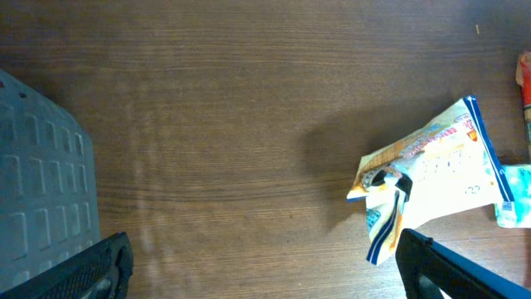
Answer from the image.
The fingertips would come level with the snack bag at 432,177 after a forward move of 7.3 inches.
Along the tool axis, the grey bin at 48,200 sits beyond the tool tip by 4.1 inches.
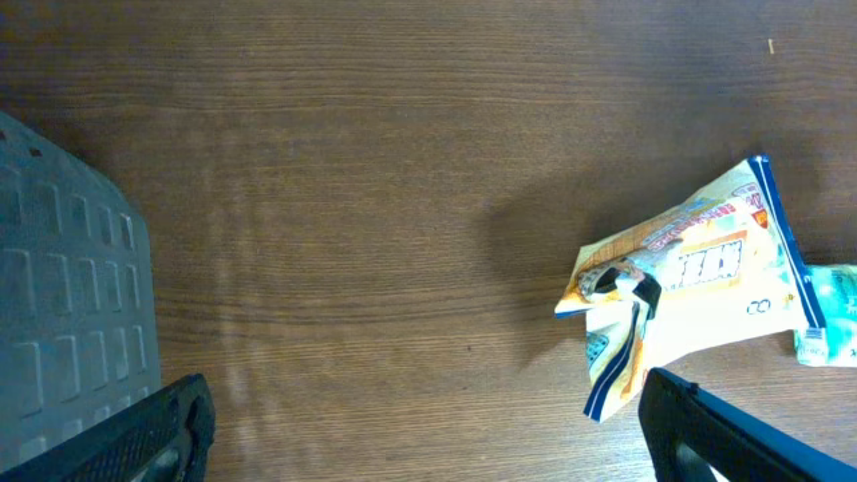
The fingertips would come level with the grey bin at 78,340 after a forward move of 3.9 inches.
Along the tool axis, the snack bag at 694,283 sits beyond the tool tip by 7.3 inches.
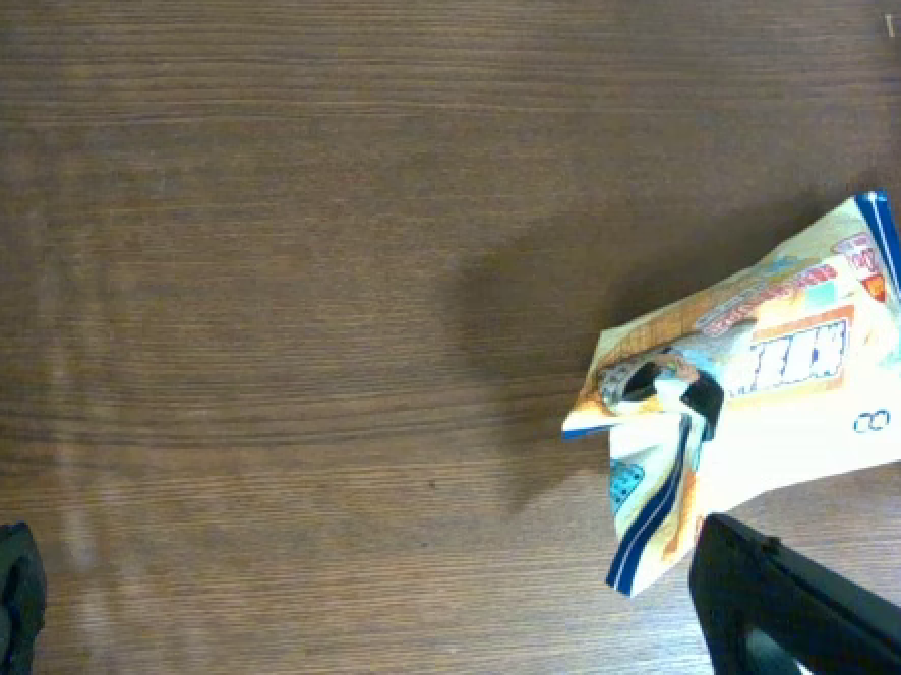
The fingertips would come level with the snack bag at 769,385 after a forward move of 7.3 inches.
